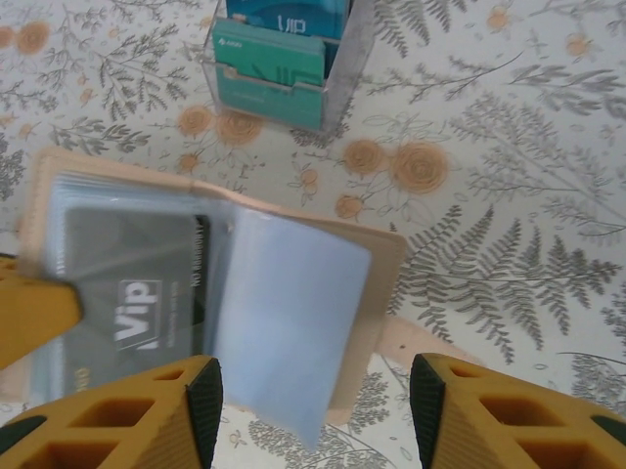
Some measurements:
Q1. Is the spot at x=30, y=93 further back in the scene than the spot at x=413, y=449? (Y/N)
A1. Y

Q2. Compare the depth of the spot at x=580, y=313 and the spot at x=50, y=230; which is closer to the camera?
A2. The spot at x=50, y=230, it seems.

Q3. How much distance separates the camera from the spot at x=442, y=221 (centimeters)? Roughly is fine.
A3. 26 cm from the camera.

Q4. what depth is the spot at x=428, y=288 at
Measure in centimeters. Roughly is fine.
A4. It's 25 cm away.

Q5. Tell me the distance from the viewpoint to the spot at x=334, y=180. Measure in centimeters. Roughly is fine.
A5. It's 29 cm away.

